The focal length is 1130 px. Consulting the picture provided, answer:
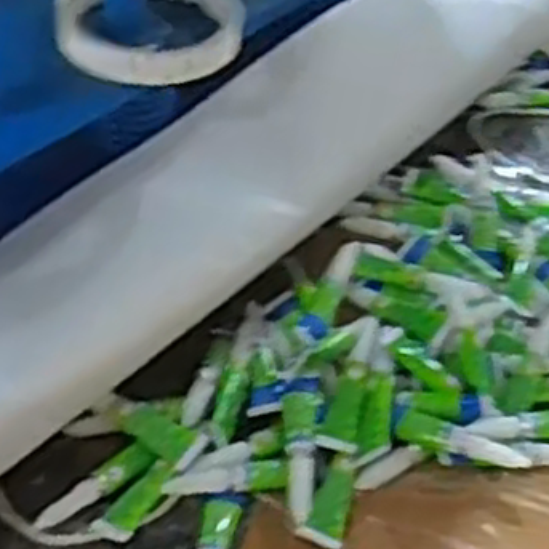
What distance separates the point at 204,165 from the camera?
1.942 feet

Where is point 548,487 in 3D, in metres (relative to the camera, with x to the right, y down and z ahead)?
(0.137, 0.107, 0.569)

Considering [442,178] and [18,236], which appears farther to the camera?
[442,178]

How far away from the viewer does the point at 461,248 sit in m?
0.666

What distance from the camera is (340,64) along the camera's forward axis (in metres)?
0.639

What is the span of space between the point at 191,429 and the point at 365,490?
89 mm

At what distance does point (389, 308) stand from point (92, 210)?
6.71 inches

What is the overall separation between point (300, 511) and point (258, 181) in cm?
17.1

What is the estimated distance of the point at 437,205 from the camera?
2.303 ft

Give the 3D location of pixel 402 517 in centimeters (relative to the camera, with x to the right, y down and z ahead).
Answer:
(6.1, 11.6, 54.8)

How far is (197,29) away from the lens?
58.5 cm

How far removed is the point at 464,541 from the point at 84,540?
177mm

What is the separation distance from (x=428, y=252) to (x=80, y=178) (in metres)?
0.212

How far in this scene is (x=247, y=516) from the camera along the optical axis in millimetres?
550

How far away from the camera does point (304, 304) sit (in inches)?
24.44

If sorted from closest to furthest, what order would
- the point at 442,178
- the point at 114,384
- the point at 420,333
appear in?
1. the point at 114,384
2. the point at 420,333
3. the point at 442,178

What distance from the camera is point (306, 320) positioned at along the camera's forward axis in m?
0.598

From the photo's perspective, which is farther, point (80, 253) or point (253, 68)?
point (253, 68)

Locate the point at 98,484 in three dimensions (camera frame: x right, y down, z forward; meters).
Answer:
(-0.081, 0.097, 0.545)

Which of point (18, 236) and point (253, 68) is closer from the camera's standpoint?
point (18, 236)

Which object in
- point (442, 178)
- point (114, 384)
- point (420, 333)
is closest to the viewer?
point (114, 384)

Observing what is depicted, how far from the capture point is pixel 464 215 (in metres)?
0.684

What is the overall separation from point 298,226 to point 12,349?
0.170 meters
